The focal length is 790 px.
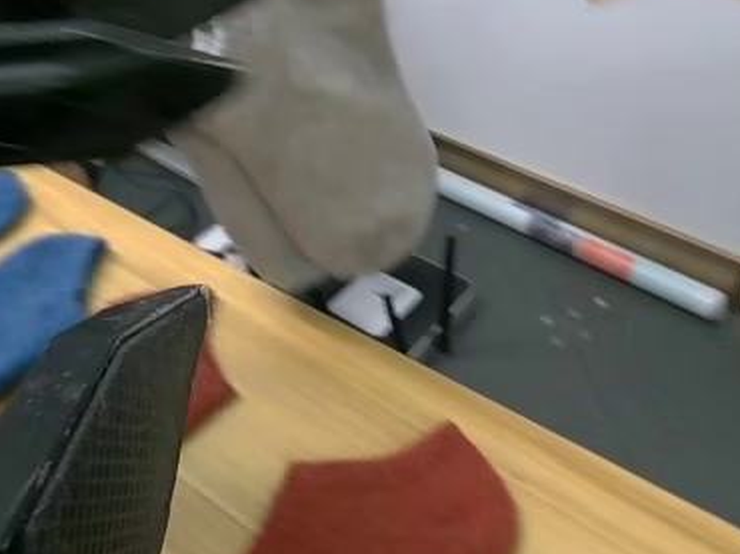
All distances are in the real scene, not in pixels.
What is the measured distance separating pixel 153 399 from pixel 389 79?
302 millimetres

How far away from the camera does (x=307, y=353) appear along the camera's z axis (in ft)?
1.319

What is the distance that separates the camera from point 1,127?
0.565 ft

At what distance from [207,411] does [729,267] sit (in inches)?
41.53

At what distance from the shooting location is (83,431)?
0.070 metres

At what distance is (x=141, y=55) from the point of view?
0.166 meters

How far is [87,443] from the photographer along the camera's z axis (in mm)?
70

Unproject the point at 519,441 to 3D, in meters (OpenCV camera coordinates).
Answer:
(0.066, 0.072, 0.350)

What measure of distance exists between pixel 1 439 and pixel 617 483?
302 mm

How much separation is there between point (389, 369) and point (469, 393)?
0.041 metres

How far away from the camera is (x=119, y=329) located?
83 millimetres

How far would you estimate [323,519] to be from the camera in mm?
337

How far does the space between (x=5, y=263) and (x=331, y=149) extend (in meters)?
0.225

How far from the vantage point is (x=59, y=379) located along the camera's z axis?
0.247ft

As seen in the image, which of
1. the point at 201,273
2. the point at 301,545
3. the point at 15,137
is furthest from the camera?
the point at 201,273

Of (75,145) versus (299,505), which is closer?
(75,145)

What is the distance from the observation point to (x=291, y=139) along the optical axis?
0.351m

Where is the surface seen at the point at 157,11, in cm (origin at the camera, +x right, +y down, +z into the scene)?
(-5.9, -7.4, 21.5)

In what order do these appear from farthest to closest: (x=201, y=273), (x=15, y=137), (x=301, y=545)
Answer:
1. (x=201, y=273)
2. (x=301, y=545)
3. (x=15, y=137)

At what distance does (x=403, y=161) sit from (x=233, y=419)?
0.494 feet

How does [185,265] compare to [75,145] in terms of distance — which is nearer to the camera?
[75,145]

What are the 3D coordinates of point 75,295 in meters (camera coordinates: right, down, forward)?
(-0.160, 0.009, 0.435)
